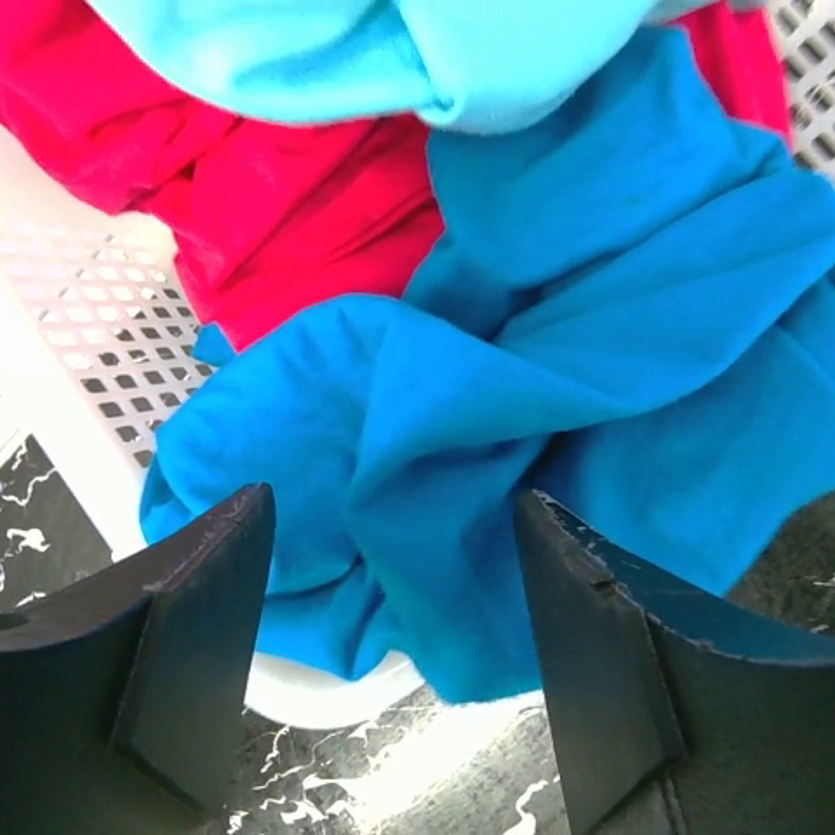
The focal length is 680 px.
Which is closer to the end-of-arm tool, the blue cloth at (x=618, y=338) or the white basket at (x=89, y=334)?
blue cloth
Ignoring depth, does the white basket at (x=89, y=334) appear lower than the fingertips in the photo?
no
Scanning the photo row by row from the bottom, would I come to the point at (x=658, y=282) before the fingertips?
no
